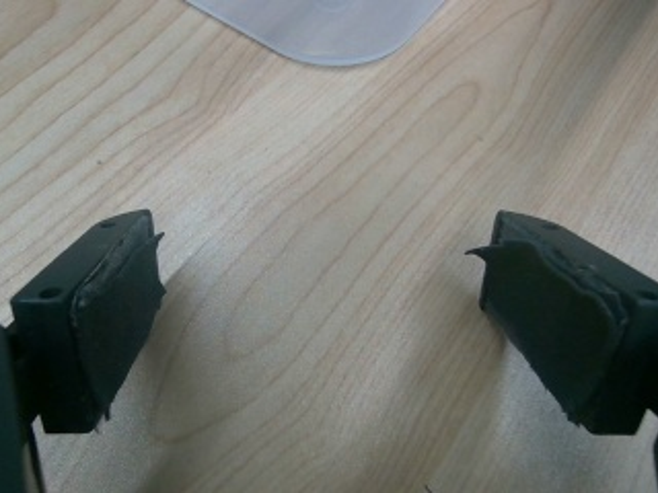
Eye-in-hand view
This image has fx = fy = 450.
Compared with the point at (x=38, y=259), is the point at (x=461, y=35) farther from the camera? yes
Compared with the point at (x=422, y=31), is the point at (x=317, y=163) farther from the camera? no
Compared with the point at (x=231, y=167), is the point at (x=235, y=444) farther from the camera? no
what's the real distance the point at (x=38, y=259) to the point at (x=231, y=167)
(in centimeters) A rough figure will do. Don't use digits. five centimetres
